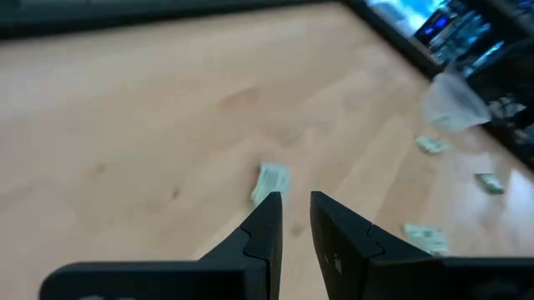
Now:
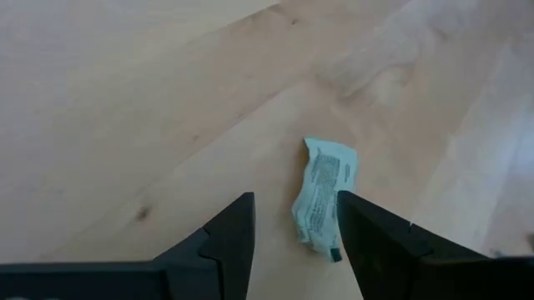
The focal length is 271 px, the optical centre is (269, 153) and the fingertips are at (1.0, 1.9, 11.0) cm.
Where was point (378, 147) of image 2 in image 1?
[303, 168]
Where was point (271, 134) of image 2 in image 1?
[240, 159]
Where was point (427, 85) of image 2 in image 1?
[337, 136]
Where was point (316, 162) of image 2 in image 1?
[265, 174]
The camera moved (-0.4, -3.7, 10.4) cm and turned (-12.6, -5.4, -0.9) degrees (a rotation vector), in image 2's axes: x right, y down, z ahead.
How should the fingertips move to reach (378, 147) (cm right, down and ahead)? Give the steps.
In image 1: (303, 168)
Lens distortion: small
With the camera's turn undone = (303, 168) rotated by (12.6, 5.4, 0.9) degrees = (330, 108)
Shift in x = 330 − 378 = -48 px
Pixels from centre = 330 − 269 = 61 px
Depth = (focal length × move right − pixels from centre × move ahead) / shift = (271 × (-0.4) − 61 × 10.4) / (-48) = (-108.4 − 634.4) / (-48) = -742.8 / (-48) = 15.5 cm
Right of the camera = (x − centre x) × depth / focal length = (378 − 269) × 15.5 / 271 = 6.2 cm
Down from the camera = (y − centre y) × depth / focal length = (147 − 153) × 15.5 / 271 = -0.3 cm
From the fingertips = (right, down, depth) − fingertips = (6.2, -0.3, 15.5) − (1.0, 1.9, 11.0) = (5.2, -2.2, 4.5) cm
Would the fingertips close on that exact spot? no
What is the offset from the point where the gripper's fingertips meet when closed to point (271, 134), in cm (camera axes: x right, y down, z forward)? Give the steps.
In image 1: (240, 159)
Lens distortion: small
With the camera's turn undone = (240, 159) rotated by (12.6, 5.4, 0.9) degrees = (266, 99)
Shift in y = 99 − 134 = -35 px
Pixels from centre = 99 − 153 = -54 px
Depth = (focal length × move down − pixels from centre × move ahead) / shift = (271 × (-3.7) − (-54) × 10.4) / (-35) = (-1002.7 − (-561.6)) / (-35) = -441.1 / (-35) = 12.6 cm
Right of the camera = (x − centre x) × depth / focal length = (271 − 269) × 12.6 / 271 = 0.1 cm
Down from the camera = (y − centre y) × depth / focal length = (134 − 153) × 12.6 / 271 = -0.9 cm
From the fingertips = (right, down, depth) − fingertips = (0.1, -0.9, 12.6) − (1.0, 1.9, 11.0) = (-0.9, -2.8, 1.6) cm
Would the fingertips close on that exact spot? no
